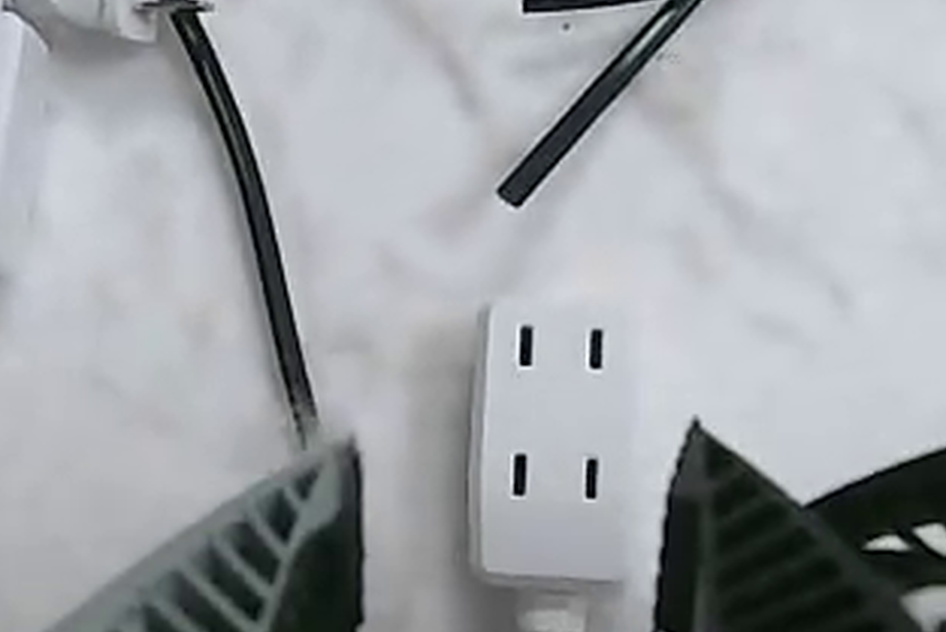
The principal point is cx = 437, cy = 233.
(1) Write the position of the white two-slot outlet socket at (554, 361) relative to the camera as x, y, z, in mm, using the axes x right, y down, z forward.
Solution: (20, 21, 233)
